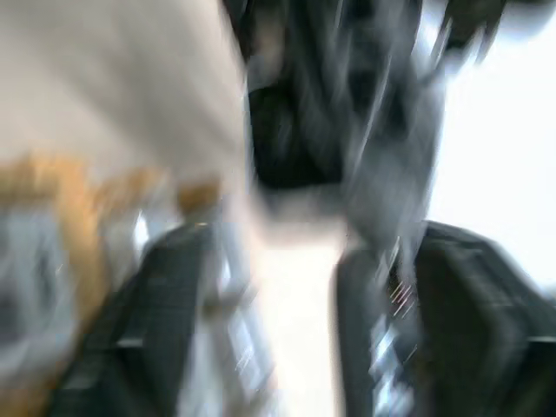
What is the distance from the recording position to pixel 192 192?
0.550ft

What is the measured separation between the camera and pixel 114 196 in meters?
0.129

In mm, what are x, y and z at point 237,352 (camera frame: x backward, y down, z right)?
(-153, 65, -16)

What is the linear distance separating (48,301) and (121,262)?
0.093 ft

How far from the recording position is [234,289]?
0.163 meters

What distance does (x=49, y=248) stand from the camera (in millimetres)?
95

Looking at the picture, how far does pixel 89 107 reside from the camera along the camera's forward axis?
166 mm

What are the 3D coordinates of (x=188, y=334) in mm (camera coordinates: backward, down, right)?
(-86, 32, -22)

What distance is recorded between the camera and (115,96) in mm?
182

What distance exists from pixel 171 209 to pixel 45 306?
0.202 feet

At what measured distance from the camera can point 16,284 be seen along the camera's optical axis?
86mm

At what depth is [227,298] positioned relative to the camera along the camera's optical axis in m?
0.157

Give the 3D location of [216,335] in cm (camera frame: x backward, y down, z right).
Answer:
(-14.6, 5.5, -2.4)

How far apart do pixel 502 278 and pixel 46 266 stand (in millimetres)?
109

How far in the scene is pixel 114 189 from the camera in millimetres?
132

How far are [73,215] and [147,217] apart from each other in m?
0.024
